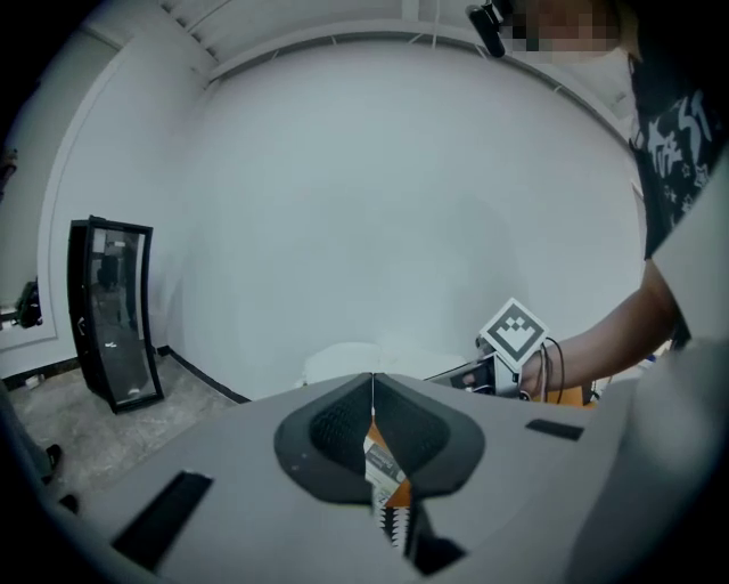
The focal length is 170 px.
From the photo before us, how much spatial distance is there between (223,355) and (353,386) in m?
1.18

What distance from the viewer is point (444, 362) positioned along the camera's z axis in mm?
580

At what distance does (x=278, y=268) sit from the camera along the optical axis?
73.0cm

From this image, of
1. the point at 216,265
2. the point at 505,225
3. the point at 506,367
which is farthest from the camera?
the point at 216,265

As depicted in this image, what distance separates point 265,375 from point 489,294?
1.15m

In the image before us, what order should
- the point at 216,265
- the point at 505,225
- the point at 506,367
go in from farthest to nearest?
the point at 216,265
the point at 505,225
the point at 506,367

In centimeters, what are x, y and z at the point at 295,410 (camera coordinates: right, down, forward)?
(-3.1, 5.1, 6.2)

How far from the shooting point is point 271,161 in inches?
27.40

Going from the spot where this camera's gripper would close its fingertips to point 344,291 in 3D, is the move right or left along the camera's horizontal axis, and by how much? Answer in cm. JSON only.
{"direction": "left", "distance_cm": 10.3}

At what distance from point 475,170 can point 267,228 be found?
995 mm

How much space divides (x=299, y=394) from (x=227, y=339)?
1.09 metres

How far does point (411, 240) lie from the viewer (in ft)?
2.14

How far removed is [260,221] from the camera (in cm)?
72.6

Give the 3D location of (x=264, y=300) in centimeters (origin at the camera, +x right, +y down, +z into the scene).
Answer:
(-49.3, 4.6, 75.1)

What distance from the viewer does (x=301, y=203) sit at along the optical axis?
27.37 inches

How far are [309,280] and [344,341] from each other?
304 millimetres

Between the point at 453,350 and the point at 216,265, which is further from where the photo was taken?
the point at 216,265

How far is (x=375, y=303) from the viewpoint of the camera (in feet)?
2.25

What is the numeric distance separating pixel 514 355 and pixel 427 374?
0.41 m

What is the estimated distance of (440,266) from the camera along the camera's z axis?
2.120ft

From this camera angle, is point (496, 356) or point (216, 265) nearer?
point (496, 356)

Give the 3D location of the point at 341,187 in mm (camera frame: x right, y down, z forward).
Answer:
(-114, -444, 669)

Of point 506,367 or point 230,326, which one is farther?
point 230,326

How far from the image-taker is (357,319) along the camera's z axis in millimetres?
701

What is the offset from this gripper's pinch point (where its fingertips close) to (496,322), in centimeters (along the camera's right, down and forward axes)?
(15.5, -1.4, 7.7)

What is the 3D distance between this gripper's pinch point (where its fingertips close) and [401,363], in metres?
0.50

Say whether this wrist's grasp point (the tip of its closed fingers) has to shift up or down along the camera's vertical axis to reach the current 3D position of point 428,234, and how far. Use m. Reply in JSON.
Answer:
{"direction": "up", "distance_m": 0.278}
